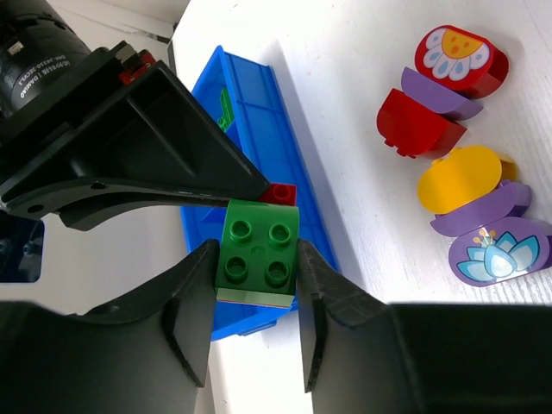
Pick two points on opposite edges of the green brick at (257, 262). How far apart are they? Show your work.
Real span ≈ 4.4 cm
Edge pixels: (253, 304), (263, 203)
Apparent span = √((263 − 253)² + (304 − 203)²) = 101 px
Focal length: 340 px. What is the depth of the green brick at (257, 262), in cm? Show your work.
Depth = focal length × real span / apparent span = 340 × 4.4 / 101 = 14.8 cm
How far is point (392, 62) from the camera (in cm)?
33.1
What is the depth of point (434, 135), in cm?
26.5
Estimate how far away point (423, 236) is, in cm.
30.2
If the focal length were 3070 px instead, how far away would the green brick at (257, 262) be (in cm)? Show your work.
Depth = focal length × real span / apparent span = 3070 × 4.4 / 101 = 133.7 cm
